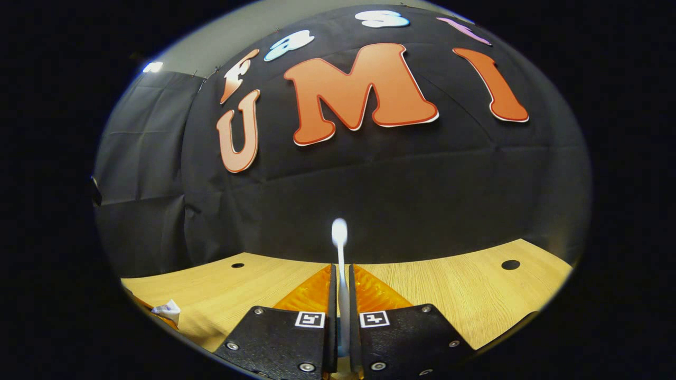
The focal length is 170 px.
If I drew a straight line from the point at (380, 121) to the point at (471, 215), how long would it be?
(a) 34 cm (b) 70 cm (c) 16 cm (d) 144 cm
Answer: (a) 34 cm
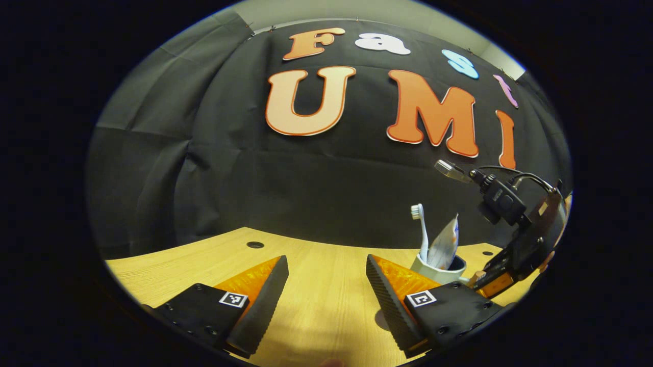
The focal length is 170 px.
If I drew a straight line from the point at (438, 138) to the point at (294, 205), how long would it be?
(a) 37 cm (b) 57 cm
Answer: (b) 57 cm
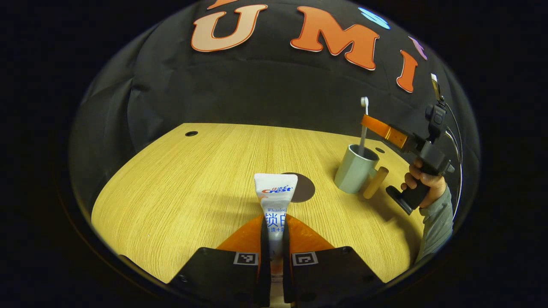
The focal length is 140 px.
If I drew a straight line from the point at (228, 251) to the point at (313, 106), how long would it be?
(a) 46 cm (b) 69 cm (c) 102 cm (d) 31 cm
Answer: (b) 69 cm
